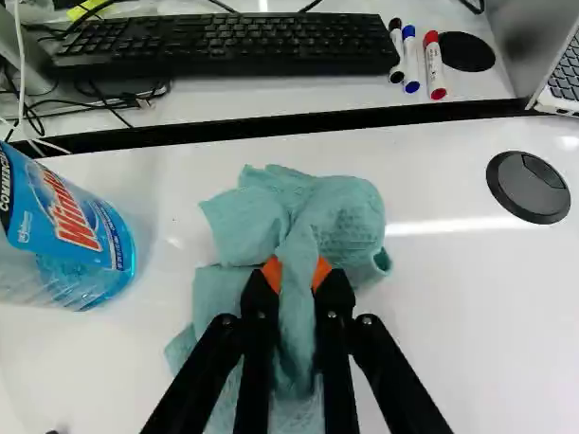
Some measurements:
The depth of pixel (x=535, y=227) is 21.7 centimeters.
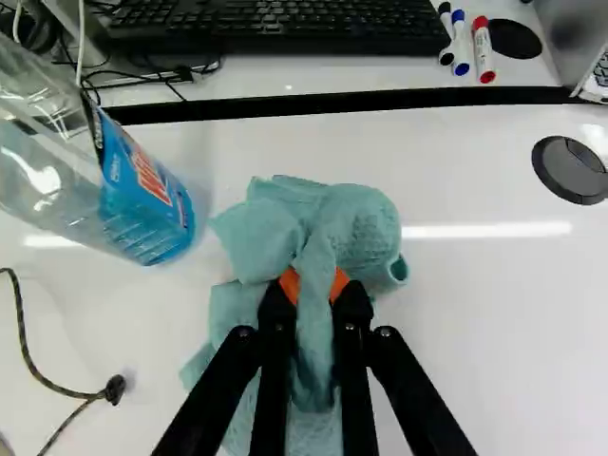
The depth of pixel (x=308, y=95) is 28.1 centimeters.
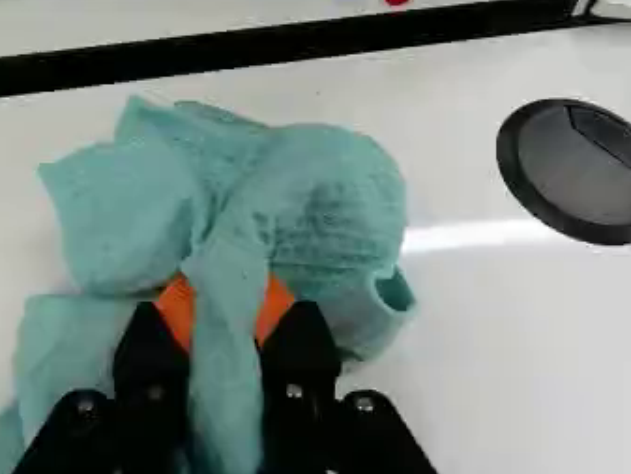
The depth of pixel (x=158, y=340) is 12.2 centimeters.
